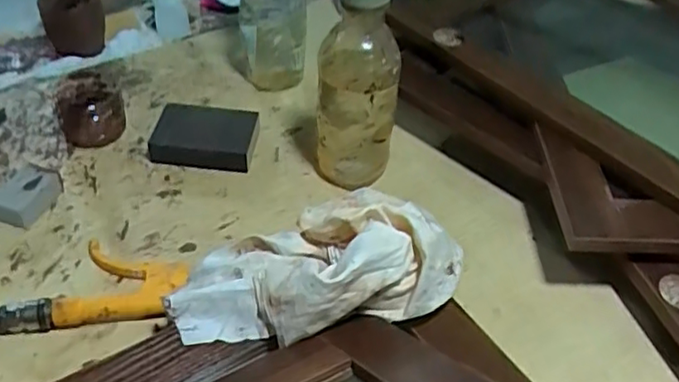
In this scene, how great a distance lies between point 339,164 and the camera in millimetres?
624

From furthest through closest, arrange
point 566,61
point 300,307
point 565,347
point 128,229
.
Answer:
1. point 566,61
2. point 128,229
3. point 565,347
4. point 300,307

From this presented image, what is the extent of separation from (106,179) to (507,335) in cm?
43.6

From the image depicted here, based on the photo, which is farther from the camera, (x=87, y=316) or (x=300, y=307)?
(x=87, y=316)

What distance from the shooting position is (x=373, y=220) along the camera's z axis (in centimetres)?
45.1

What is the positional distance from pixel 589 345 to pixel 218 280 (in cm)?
30.2

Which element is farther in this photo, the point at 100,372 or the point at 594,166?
the point at 594,166

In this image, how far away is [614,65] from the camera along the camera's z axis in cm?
78.1

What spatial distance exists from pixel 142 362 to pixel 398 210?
210 mm

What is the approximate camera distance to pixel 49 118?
2.420ft

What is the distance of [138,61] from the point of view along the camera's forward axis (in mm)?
840

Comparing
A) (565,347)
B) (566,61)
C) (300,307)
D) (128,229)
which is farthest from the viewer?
(566,61)

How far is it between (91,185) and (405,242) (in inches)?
14.61

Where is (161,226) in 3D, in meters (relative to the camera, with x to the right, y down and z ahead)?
(-0.168, 0.034, 0.611)

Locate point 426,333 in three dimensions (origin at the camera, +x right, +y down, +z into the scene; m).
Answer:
(0.064, 0.104, 0.472)

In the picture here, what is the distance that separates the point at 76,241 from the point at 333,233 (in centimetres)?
26.6

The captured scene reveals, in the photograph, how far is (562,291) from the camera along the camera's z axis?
0.563 metres

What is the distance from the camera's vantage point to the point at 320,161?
2.085ft

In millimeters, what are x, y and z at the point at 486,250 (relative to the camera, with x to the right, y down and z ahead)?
(138, 56, 604)

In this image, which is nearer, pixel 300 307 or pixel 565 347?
pixel 300 307

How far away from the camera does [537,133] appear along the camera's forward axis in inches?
23.09

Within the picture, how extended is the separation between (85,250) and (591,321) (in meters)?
0.444

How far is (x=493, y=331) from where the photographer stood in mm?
530
